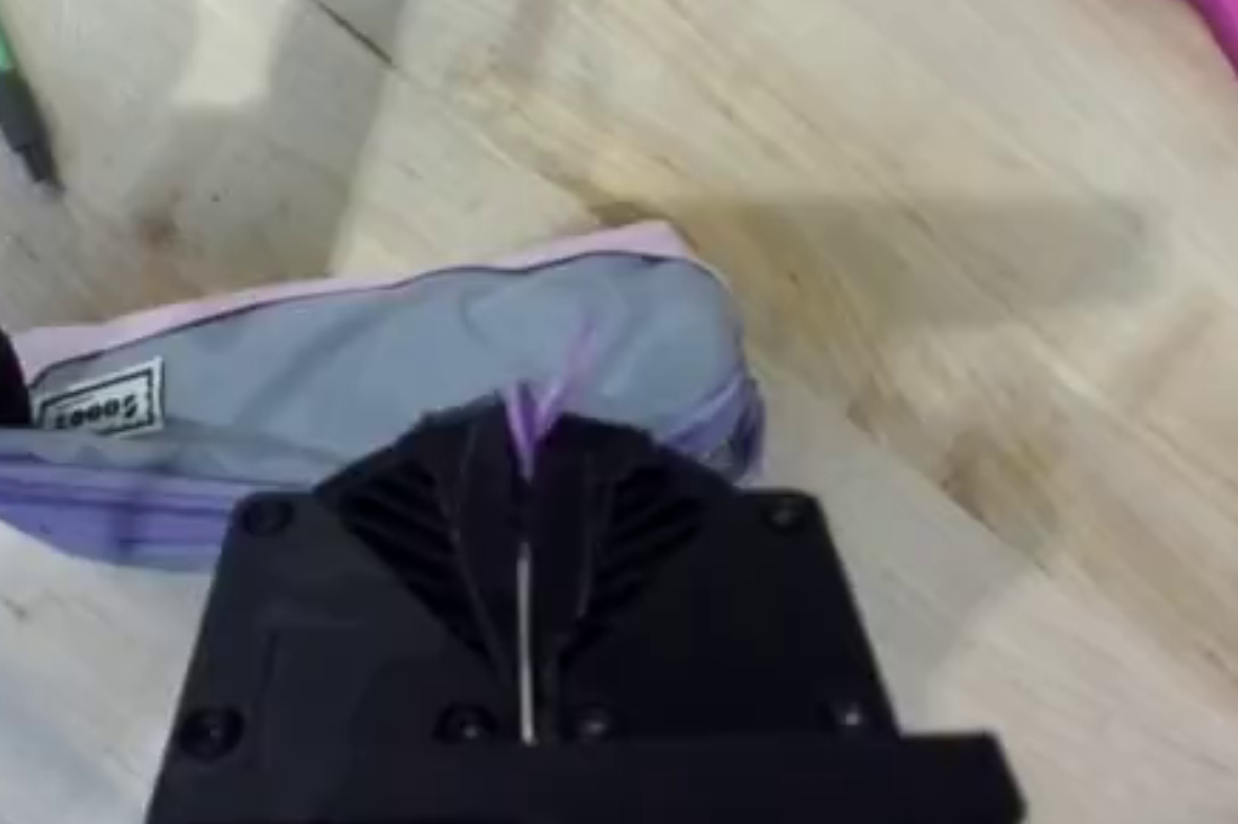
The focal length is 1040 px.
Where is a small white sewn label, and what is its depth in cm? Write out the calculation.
Pixel: (112, 404)
Edges: (34, 415), (160, 394)
Apparent size = sqrt((160 - 34)**2 + (415 - 394)**2) = 128 px
Real size ~ 3.4 cm
Depth = focal length * real size / apparent size = 1040 * 3.4 / 128 = 27.6 cm
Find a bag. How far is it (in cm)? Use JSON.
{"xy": [211, 399], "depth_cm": 26.1}
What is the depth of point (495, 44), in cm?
30.4
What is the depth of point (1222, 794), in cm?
31.3
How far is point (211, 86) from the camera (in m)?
0.312
